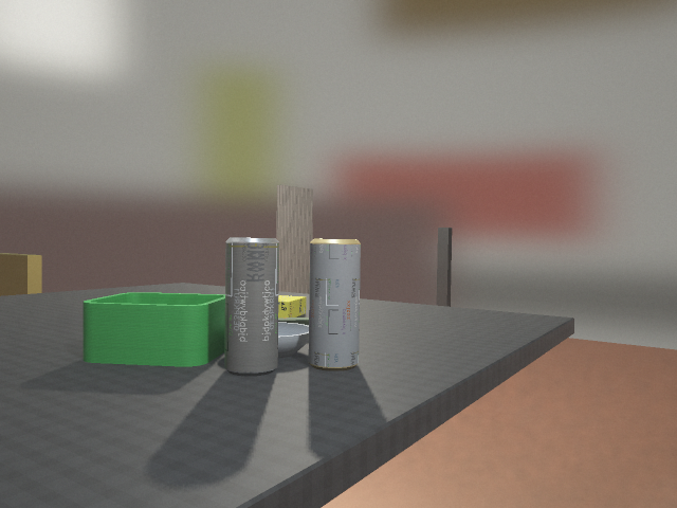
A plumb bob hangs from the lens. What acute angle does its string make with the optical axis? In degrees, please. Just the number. 88
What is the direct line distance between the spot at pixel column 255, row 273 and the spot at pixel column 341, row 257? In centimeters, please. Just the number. 9
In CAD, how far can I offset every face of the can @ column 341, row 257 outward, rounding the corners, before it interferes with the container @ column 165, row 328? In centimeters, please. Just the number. 11
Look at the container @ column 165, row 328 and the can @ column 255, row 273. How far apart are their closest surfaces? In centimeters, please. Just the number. 3
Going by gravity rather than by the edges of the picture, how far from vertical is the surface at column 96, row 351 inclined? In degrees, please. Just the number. 0
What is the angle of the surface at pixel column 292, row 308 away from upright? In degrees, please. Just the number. 0
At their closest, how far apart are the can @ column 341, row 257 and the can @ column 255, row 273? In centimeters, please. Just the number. 3
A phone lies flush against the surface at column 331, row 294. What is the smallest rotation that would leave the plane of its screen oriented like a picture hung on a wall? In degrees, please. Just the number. 0
